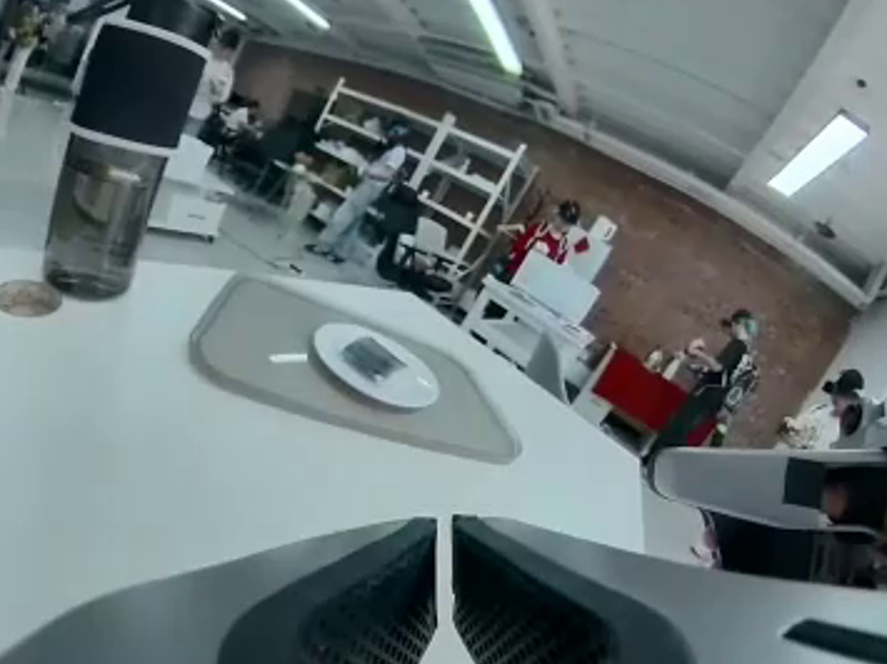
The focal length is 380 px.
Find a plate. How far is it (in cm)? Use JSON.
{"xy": [411, 385], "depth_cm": 43.0}
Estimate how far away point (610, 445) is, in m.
0.65
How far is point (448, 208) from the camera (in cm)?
427.9
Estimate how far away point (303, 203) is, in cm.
445.2
